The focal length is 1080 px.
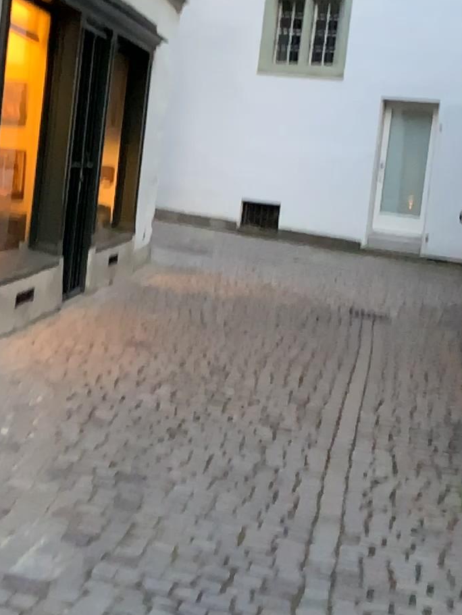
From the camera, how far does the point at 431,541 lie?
3984 millimetres

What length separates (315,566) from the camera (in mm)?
3643

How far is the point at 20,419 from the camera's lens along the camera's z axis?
4.80 meters

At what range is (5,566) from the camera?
10.6 ft

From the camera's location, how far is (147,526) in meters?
3.77
